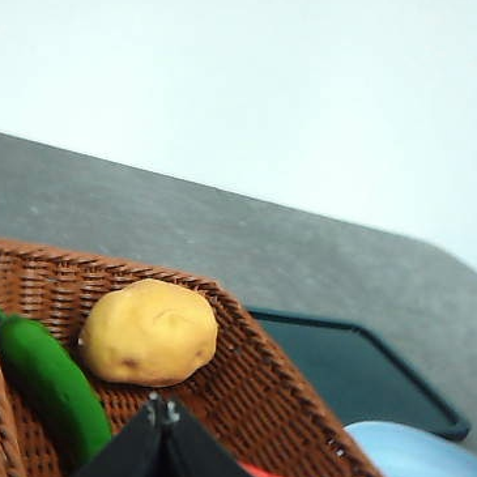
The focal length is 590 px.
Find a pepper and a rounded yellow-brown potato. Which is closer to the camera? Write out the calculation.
Pepper: at (64, 400), depth ≈ 29.1 cm
Rounded yellow-brown potato: at (148, 335), depth ≈ 33.0 cm
Compare the depths: 29.1 < 33.0
Closer: pepper
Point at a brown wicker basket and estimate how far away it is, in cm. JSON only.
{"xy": [255, 401], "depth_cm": 35.6}
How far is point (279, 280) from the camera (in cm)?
67.3
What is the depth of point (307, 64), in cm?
84.6
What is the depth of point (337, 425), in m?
0.324
